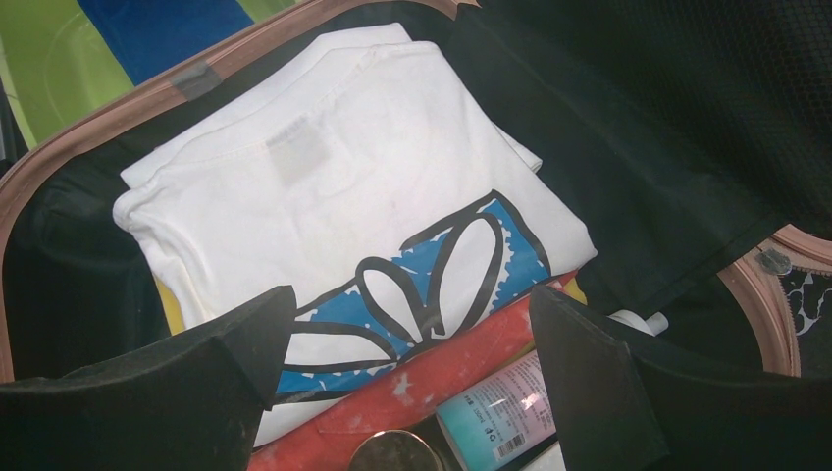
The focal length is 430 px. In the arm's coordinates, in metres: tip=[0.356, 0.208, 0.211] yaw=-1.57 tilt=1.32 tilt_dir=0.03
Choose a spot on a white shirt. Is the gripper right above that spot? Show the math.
White shirt: pixel (324, 186)
Spot straight below the gripper: (432, 350)
Error right in the picture ≈ -0.070 m
Error up in the picture ≈ 0.109 m
Picture right, in the arm's axes = (cos(yaw), sin(yaw)) = (cos(-1.57), sin(-1.57)) = (0.001, -1.000)
Picture up, in the arm's axes = (-sin(yaw), cos(yaw)) = (1.000, 0.001)
Move = error right * picture right + error up * picture up = -0.070 * (0.001, -1.000) + 0.109 * (1.000, 0.001) = (0.109, 0.070) m
Goal = tip + move = (0.356, 0.208) + (0.109, 0.070) = (0.465, 0.278) m
Distance to move = sqrt(0.109^2 + 0.070^2) = 0.130 m
Lined up (within 0.02 m)? 0.130 >= 0.02, so no
